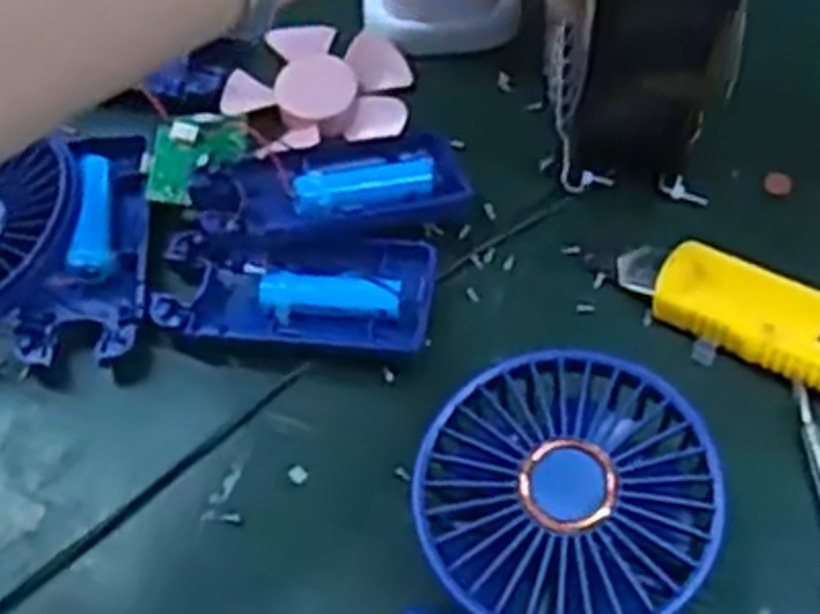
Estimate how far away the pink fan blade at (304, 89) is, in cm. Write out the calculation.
Edge pixels: (220, 98), (413, 74)
Physical size: about 7.5 cm
Size in the image = sqrt((413 - 220)^2 + (98 - 74)^2) = 194 px
Focal length: about 1230 px
Distance from the camera = focal length * physical size / size in the image = 1230 * 7.5 / 194 = 47.6 cm
